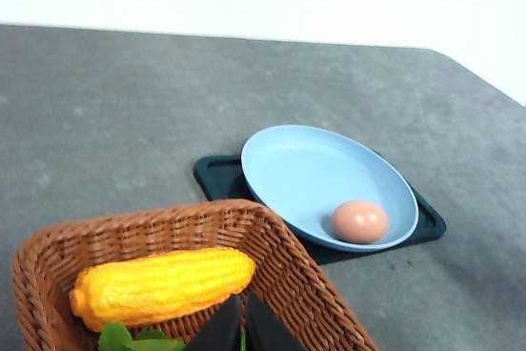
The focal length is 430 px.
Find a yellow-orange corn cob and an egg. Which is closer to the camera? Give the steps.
Yellow-orange corn cob: at (163, 286), depth ≈ 28.6 cm
Egg: at (360, 221), depth ≈ 42.0 cm
Comparison: 28.6 < 42.0
Closer to the camera: yellow-orange corn cob
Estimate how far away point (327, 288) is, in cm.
31.7
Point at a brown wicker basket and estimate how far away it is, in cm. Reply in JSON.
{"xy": [288, 280], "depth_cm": 33.3}
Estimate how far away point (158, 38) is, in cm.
71.9
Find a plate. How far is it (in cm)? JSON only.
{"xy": [303, 171], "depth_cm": 52.5}
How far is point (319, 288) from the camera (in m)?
0.31
